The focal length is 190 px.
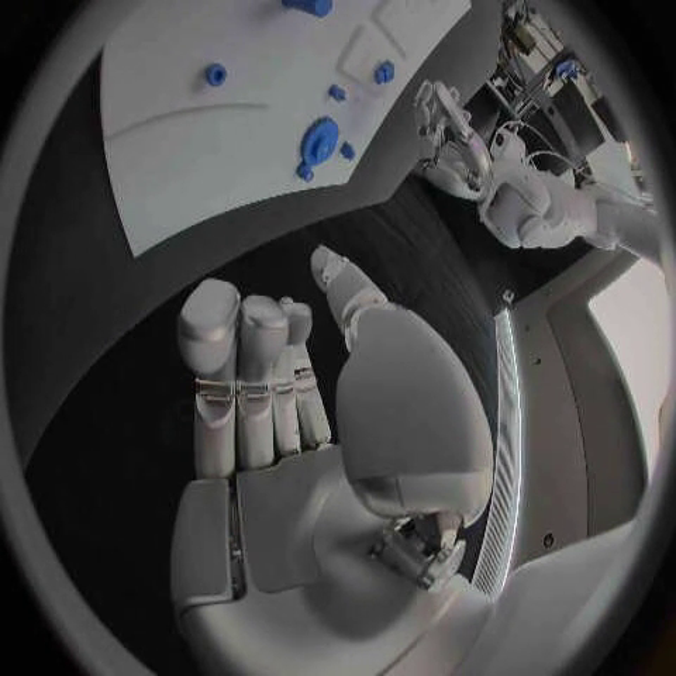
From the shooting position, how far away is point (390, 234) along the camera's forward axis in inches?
46.08

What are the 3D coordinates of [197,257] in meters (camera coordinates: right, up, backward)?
(-0.181, 0.087, -0.211)

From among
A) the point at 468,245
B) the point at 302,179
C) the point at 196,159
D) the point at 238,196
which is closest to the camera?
the point at 196,159

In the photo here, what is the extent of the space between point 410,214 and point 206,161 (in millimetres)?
1744

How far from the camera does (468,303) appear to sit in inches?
64.14

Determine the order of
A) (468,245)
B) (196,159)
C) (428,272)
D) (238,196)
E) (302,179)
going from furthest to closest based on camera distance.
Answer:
(468,245) → (428,272) → (302,179) → (238,196) → (196,159)

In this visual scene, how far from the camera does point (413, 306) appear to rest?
3.499ft

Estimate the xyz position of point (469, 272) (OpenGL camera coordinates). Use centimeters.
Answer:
(178.1, 67.2, -202.9)

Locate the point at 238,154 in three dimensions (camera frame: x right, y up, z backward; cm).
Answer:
(-9.4, 14.7, -14.4)

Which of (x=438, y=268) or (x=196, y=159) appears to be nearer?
(x=196, y=159)

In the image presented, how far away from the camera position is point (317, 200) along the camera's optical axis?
0.34 meters

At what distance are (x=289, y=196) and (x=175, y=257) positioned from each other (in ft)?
0.61

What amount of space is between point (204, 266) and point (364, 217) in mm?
1039

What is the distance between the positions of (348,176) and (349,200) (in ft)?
0.37

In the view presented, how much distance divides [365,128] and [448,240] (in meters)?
2.25

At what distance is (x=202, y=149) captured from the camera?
111mm

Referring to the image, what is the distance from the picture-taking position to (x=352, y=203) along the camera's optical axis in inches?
18.87

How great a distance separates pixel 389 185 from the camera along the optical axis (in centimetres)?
55.8

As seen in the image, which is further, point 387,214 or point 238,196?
point 387,214

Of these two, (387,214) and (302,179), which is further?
(387,214)

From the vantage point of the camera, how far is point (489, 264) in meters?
2.12

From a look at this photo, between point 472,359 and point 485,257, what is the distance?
1.69m

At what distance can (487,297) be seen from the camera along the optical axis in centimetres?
227.3
